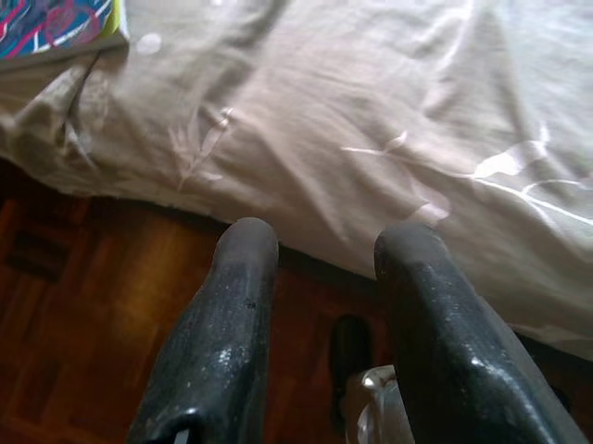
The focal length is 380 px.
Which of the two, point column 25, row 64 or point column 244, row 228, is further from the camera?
Point column 25, row 64
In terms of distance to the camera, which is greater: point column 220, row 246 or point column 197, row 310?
Point column 220, row 246
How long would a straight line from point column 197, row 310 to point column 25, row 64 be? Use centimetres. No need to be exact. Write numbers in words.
Twenty-seven centimetres
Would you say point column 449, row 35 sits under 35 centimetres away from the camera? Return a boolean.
True
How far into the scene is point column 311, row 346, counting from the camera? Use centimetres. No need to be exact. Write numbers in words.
Sixty-eight centimetres
